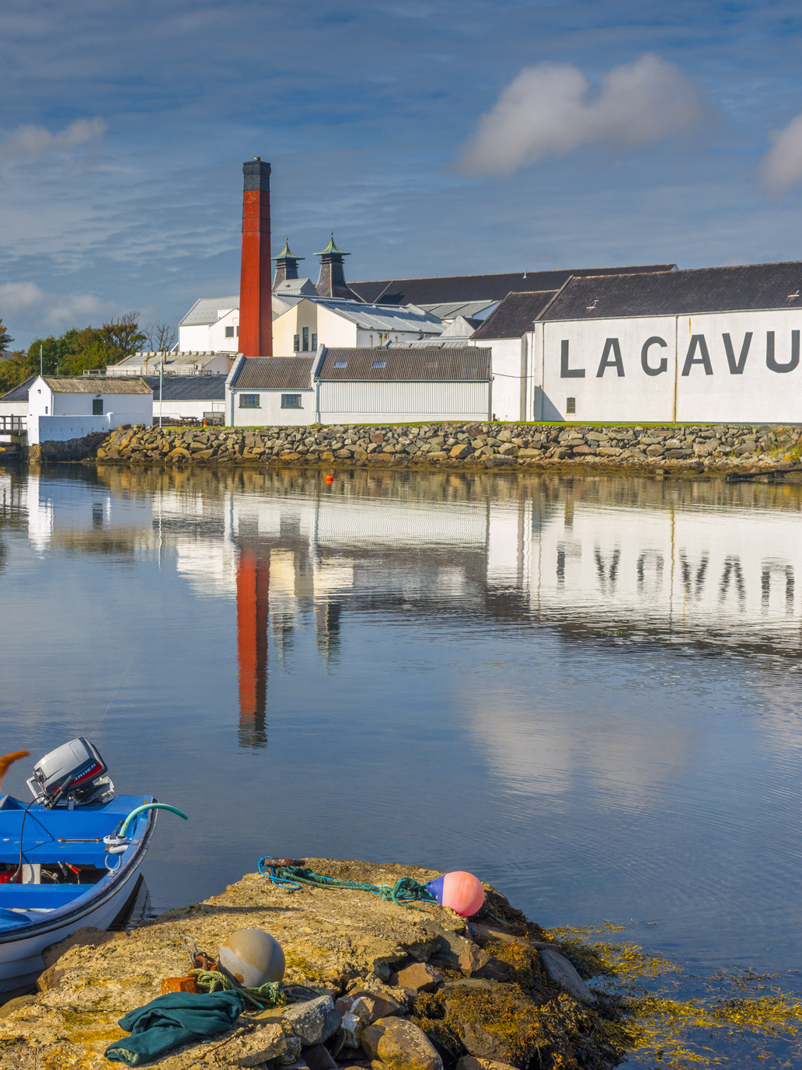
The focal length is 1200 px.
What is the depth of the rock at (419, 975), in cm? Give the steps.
Edges: (395, 977), (443, 977)
True size ≈ 28.0 cm
Size in the image = 443 - 395 = 48 px
Depth = focal length × true size / size in the image = 1200 × 28.0 / 48 = 700.0 cm
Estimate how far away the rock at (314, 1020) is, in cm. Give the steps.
Edges: (290, 1030), (339, 1012)
True size ≈ 26.1 cm
Size in the image = √((339 - 290)² + (1030 - 1012)²) = 52 px
Depth = focal length × true size / size in the image = 1200 × 26.1 / 52 = 602.3 cm
